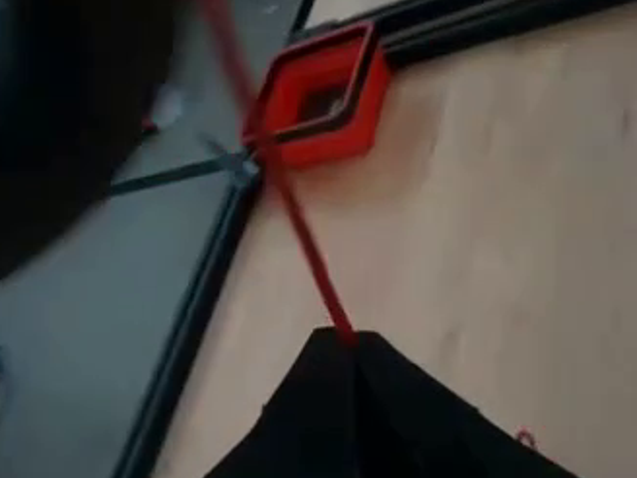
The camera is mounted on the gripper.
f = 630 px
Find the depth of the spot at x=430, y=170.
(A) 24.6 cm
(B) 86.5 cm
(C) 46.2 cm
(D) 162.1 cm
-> C
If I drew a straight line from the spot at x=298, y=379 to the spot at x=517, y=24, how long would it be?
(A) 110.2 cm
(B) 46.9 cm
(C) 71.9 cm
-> B
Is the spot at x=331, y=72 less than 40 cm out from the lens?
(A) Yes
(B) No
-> B
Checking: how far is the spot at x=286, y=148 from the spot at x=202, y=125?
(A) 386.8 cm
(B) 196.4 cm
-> B
